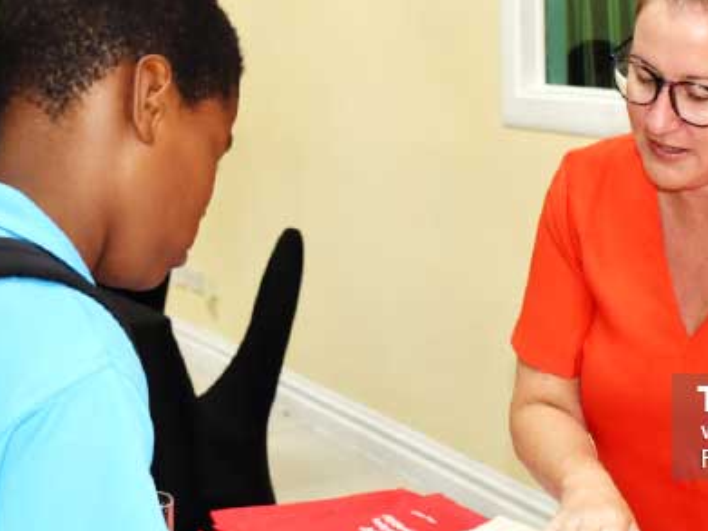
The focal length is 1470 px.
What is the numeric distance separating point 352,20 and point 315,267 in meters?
0.92

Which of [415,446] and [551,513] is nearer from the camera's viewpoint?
[551,513]

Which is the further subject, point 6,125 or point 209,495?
point 209,495

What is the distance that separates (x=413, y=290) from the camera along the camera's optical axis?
15.2ft

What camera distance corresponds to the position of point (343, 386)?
5174 mm

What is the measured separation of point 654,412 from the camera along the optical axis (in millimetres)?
1851

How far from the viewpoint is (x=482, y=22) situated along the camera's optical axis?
4.12 m

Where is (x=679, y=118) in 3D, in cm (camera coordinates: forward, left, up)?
(173, -38, 17)

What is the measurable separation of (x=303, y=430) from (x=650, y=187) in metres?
3.52

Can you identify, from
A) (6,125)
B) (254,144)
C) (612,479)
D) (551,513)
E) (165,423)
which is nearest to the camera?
(6,125)

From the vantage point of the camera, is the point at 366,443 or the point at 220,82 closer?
the point at 220,82

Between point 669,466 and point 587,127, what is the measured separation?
1.93 metres

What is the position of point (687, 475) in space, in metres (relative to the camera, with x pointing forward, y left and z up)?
(1.84, -0.42, -0.27)

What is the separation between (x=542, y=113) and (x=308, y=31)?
1.50m

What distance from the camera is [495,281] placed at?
13.7ft

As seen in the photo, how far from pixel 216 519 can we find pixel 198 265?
14.3ft

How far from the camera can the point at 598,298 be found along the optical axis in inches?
75.4

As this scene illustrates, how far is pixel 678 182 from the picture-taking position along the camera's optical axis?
5.82ft

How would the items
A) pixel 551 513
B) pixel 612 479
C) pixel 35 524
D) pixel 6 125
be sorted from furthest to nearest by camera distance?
pixel 551 513 > pixel 612 479 > pixel 6 125 > pixel 35 524

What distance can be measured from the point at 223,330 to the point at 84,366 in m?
5.23

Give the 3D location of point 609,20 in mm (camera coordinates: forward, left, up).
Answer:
(3731, -641, 612)

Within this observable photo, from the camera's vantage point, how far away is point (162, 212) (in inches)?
41.6

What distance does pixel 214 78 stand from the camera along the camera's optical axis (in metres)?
1.09
